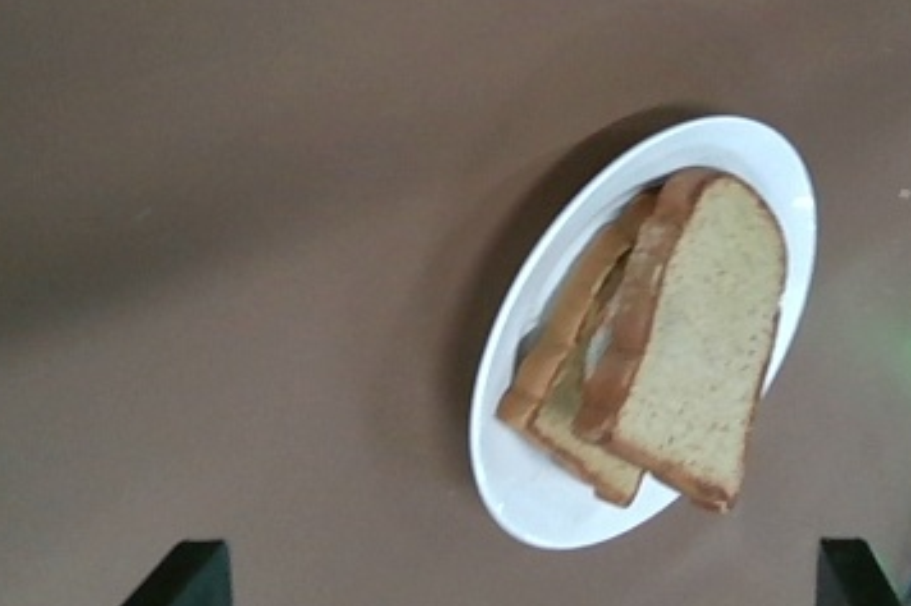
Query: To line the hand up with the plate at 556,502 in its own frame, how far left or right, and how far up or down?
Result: Left by 0.006 meters, down by 0.117 meters.
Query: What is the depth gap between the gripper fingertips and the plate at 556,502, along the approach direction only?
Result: Approx. 0.302 meters.
